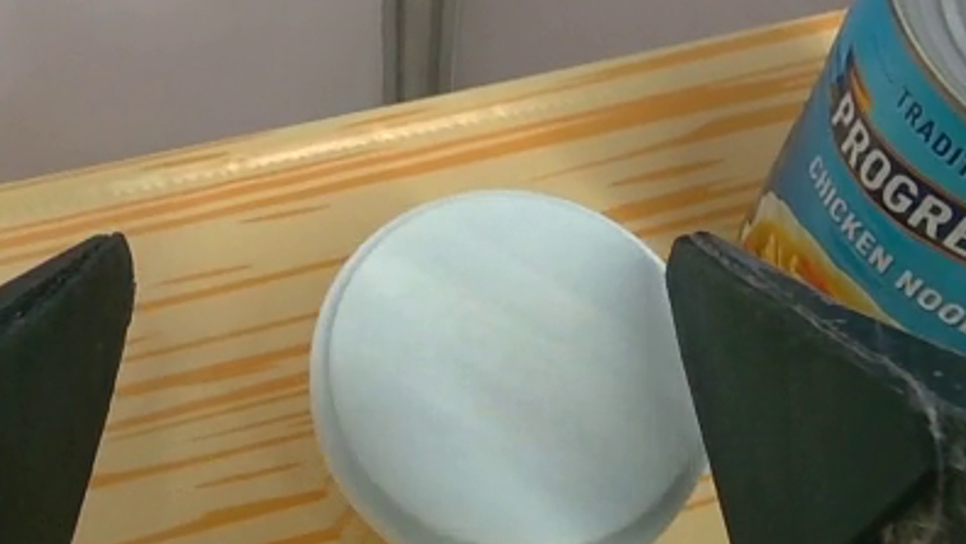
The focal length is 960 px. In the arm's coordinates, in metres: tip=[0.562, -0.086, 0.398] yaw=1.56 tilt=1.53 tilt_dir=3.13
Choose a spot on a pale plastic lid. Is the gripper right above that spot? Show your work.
Pale plastic lid: at (503, 408)
Where the gripper would land: (402, 296)
Offset right in the picture ≈ 0.016 m
Offset up in the picture ≈ -0.019 m
Picture right, in the arm's axes = (cos(yaw), sin(yaw)) = (cos(1.56), sin(1.56)) = (0.011, 1.000)
Picture up, in the arm's axes = (-sin(yaw), cos(yaw)) = (-1.000, 0.011)
Move = offset right × picture right + offset up × picture up = 0.016 × (0.011, 1.000) + (-0.019) × (-1.000, 0.011) = (0.019, 0.016) m
New position = tip + move = (0.562, -0.086) + (0.019, 0.016) = (0.581, -0.070) m
Distance to move = √(0.019² + 0.016²) = 0.025 m
Lined up (within 0.02 m)? 0.025 ≥ 0.02, so no
